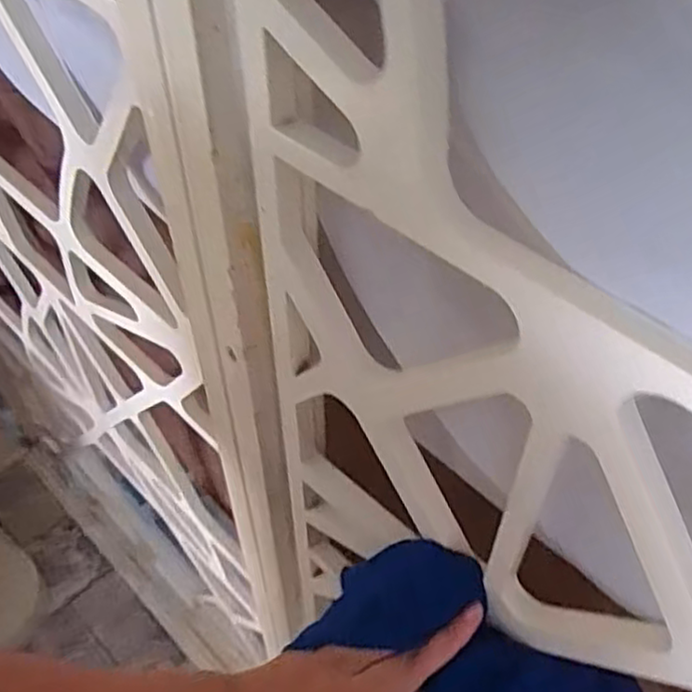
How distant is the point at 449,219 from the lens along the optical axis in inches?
10.14

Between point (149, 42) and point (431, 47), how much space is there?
9.28 inches

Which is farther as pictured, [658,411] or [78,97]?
[78,97]

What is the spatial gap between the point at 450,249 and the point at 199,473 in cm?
73.6

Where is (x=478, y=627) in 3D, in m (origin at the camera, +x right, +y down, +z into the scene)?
(0.081, 0.161, 0.399)

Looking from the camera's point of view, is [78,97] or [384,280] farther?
[78,97]

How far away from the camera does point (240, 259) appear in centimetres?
39.3

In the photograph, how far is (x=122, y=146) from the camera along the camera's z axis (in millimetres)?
476

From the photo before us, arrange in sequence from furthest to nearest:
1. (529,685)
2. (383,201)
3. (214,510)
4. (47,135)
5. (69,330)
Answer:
(214,510), (69,330), (47,135), (529,685), (383,201)

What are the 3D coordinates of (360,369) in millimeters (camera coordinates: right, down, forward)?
(12, 11, 379)

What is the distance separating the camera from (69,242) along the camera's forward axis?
63.0cm

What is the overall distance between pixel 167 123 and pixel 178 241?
4.73 inches

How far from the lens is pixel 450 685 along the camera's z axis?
1.333 feet

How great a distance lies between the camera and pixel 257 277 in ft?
1.318

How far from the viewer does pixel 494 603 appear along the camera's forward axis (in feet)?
1.302

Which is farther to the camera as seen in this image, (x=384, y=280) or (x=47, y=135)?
(x=47, y=135)

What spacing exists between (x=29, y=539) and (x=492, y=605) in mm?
1202

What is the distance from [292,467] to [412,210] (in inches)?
11.19

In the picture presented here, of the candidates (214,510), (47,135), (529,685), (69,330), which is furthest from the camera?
(214,510)

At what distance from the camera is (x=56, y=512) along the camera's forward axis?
142.1 centimetres

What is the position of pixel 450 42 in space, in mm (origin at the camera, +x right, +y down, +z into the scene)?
(36, -104, 213)

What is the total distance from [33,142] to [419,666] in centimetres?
58.6

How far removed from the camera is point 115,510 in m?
1.412
